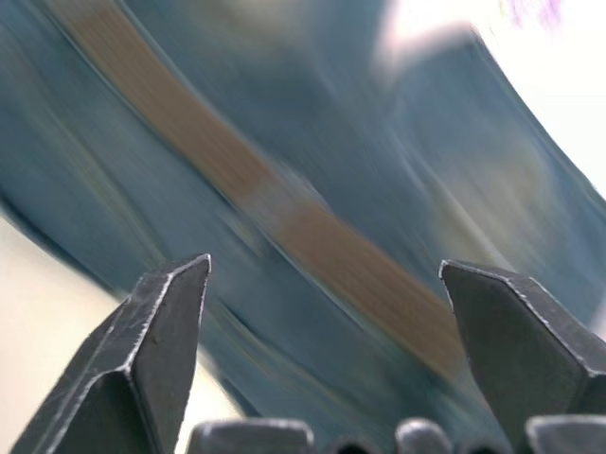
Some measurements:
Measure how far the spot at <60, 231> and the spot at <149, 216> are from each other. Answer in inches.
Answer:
1.6
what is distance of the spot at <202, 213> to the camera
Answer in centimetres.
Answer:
19.6
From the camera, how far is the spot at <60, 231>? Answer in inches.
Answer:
6.9
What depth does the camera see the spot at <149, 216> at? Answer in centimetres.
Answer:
18.9
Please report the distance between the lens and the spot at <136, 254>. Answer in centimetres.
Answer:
18.3
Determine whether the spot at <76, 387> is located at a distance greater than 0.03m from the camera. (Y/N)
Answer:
Y.
